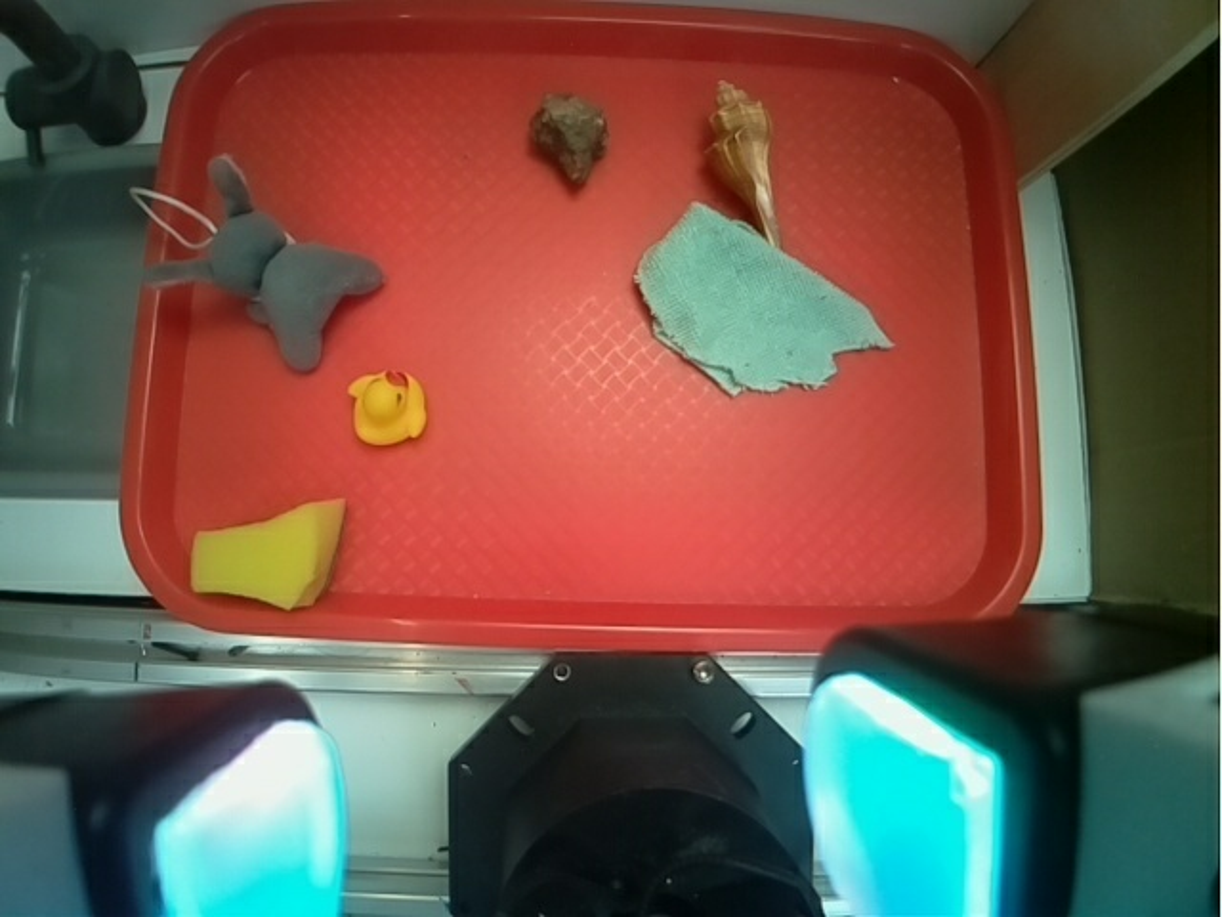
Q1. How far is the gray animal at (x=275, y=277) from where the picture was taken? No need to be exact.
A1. About 25 centimetres from the camera.

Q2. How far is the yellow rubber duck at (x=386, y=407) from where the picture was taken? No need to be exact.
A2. About 26 centimetres from the camera.

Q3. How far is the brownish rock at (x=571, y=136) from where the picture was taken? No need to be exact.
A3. About 27 centimetres from the camera.

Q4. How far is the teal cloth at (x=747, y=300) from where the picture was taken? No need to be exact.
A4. About 28 centimetres from the camera.

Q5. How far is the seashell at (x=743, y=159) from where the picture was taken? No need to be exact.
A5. About 28 centimetres from the camera.

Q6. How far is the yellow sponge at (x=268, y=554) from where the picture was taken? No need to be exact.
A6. About 25 centimetres from the camera.

